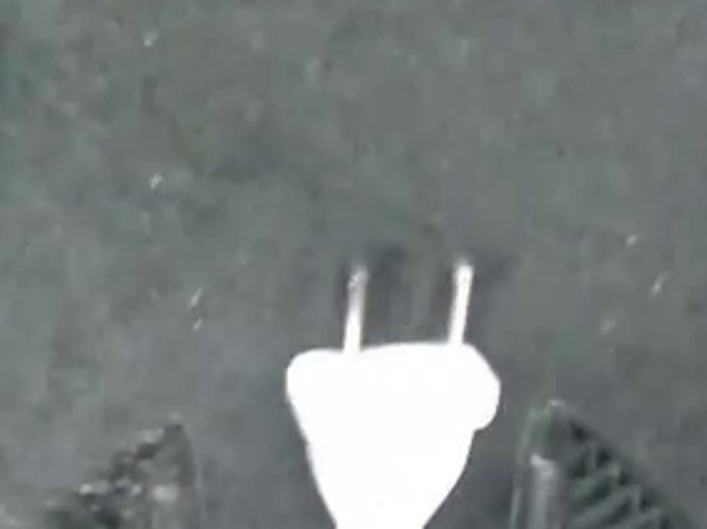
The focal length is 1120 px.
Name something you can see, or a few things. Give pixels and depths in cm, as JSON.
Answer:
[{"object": "white two-prong plug", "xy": [390, 438], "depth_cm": 13.6}]

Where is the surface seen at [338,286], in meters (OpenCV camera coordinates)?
(-0.002, 0.003, 0.138)

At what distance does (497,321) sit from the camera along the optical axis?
142 millimetres

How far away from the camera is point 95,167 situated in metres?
0.130

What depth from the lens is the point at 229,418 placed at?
142mm

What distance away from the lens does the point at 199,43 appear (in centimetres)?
12.7

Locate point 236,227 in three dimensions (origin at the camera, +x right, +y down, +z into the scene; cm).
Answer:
(-1.4, -0.4, 13.4)

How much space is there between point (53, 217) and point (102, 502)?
0.037 m

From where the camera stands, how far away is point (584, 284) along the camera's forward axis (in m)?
0.142

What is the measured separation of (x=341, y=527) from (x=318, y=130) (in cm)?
5.0

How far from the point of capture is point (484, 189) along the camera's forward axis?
0.137m

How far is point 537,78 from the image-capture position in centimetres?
13.3

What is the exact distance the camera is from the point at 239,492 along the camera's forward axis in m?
0.145

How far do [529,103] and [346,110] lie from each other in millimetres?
22

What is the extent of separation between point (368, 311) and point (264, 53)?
3.4cm
